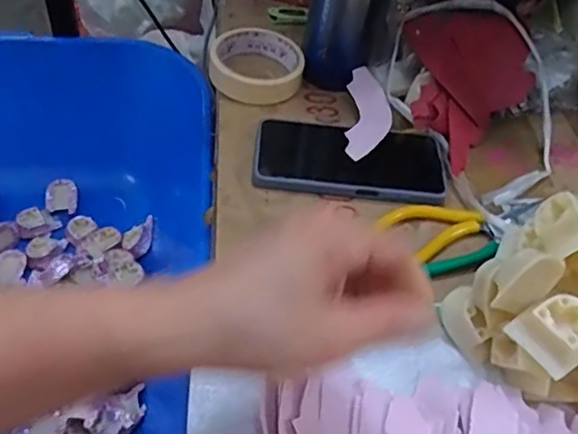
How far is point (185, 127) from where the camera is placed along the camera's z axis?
0.747 metres

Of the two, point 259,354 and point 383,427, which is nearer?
point 259,354

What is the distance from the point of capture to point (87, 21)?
1.104m

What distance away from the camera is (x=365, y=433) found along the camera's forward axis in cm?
33.9

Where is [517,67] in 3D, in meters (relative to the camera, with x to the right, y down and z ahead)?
(0.214, -0.140, 0.571)

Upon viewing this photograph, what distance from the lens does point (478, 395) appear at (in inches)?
15.13

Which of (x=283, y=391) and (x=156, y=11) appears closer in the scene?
(x=283, y=391)

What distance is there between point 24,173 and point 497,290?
632 millimetres

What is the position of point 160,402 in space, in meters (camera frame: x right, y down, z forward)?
(-0.122, 0.176, 0.558)

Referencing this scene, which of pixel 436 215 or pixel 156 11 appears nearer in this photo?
pixel 436 215

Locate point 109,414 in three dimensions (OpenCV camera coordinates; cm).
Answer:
(-16.5, 18.1, 53.6)

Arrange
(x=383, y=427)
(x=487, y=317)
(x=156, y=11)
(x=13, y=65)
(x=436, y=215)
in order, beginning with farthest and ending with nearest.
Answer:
(x=156, y=11), (x=13, y=65), (x=436, y=215), (x=487, y=317), (x=383, y=427)

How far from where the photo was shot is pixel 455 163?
0.528 metres

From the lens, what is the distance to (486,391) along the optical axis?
0.387m

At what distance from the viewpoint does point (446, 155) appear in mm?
530

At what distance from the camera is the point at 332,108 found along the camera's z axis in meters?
0.580

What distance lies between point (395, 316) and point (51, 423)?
381 millimetres

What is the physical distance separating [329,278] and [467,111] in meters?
0.349

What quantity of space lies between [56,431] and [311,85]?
15.80 inches

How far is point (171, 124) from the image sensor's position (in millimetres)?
745

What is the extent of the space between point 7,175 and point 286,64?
417mm

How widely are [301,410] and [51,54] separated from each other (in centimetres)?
58.0

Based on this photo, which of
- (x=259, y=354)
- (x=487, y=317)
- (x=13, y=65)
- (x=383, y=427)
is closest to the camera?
(x=259, y=354)
